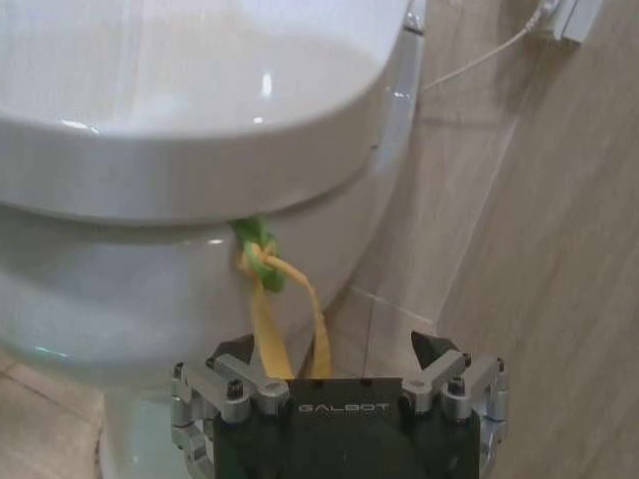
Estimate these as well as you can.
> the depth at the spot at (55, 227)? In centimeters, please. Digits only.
18.5
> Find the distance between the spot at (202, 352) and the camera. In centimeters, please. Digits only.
23.5
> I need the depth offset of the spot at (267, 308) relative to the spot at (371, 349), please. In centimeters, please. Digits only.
-55.0
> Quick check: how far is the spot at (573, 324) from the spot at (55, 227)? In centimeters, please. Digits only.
51.9
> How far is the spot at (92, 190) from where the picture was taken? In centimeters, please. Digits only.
16.7
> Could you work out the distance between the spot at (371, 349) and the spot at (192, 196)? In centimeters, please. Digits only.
65.7
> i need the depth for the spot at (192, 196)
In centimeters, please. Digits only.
18.7
